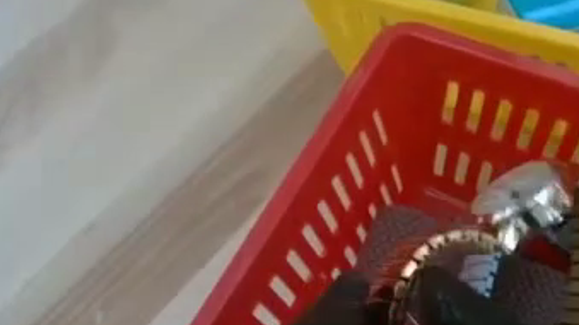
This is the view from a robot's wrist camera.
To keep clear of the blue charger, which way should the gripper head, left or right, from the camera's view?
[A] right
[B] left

[B] left

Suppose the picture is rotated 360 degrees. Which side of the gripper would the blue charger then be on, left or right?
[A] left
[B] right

[B] right

